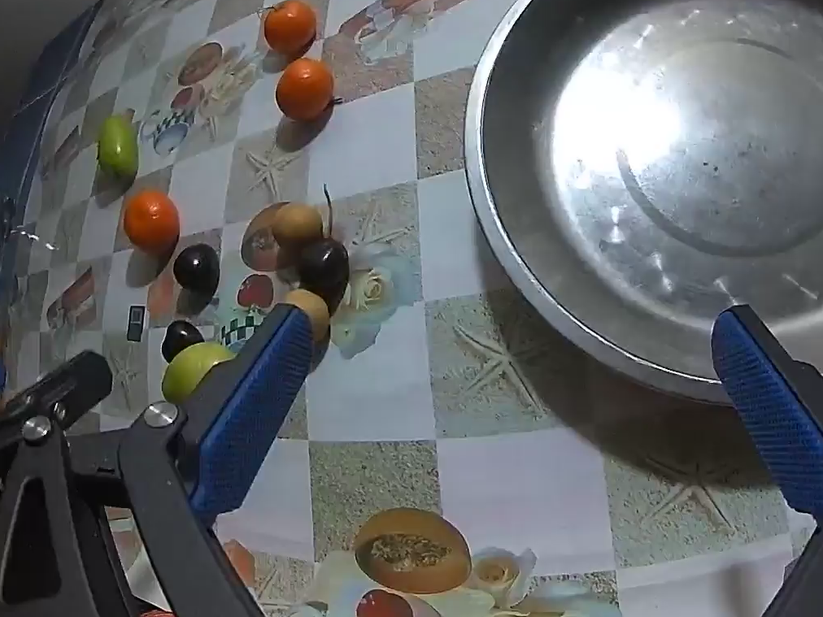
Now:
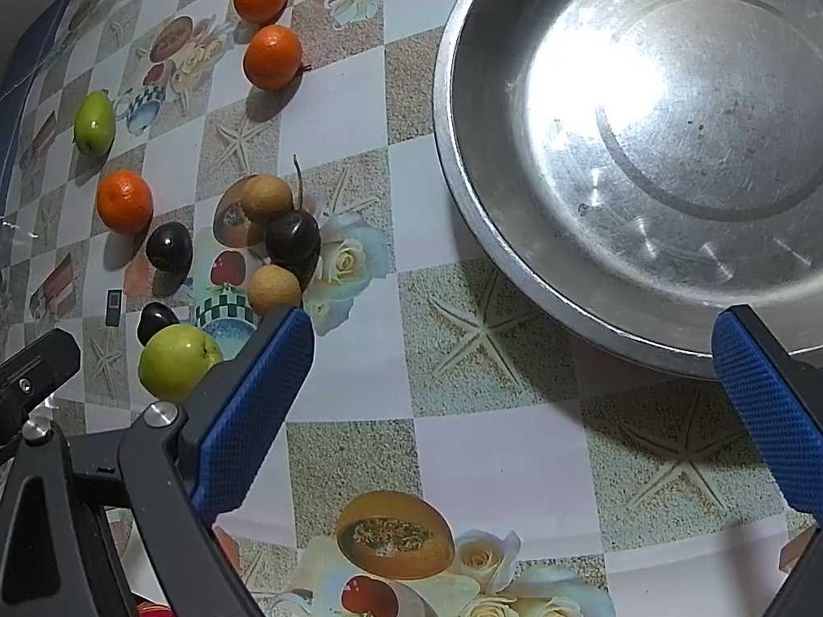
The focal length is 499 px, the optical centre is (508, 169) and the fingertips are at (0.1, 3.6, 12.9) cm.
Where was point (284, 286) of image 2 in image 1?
[312, 309]
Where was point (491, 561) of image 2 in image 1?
[507, 576]
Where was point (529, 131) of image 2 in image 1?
[554, 170]
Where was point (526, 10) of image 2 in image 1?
[552, 54]
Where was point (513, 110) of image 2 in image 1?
[539, 150]
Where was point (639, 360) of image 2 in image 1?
[654, 386]
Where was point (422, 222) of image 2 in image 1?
[450, 254]
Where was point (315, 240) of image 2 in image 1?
[345, 267]
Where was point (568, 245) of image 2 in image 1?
[588, 278]
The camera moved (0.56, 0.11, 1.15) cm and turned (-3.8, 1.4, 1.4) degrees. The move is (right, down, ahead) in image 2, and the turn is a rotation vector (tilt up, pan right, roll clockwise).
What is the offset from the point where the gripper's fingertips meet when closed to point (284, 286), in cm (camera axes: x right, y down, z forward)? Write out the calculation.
Same point in image 1: (312, 309)
Lens distortion: too large to triangulate
Depth: about 19.7 cm
Right of the camera: about -9.7 cm
Down from the camera: about 5.1 cm
Offset = (right, down, depth) - fingertips = (-9.7, 5.1, 19.7) - (0.1, 3.6, 12.9) = (-9.8, 1.5, 6.8) cm
If I closed now, would that point be between the fingertips? no
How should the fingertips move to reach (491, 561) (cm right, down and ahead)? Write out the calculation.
Same point in image 1: (507, 576)
Lens distortion: too large to triangulate
Depth: about 14.5 cm
Right of the camera: about -0.6 cm
Down from the camera: about 14.7 cm
Offset = (right, down, depth) - fingertips = (-0.6, 14.7, 14.5) - (0.1, 3.6, 12.9) = (-0.7, 11.1, 1.6) cm
If I closed now, would that point be between the fingertips? no
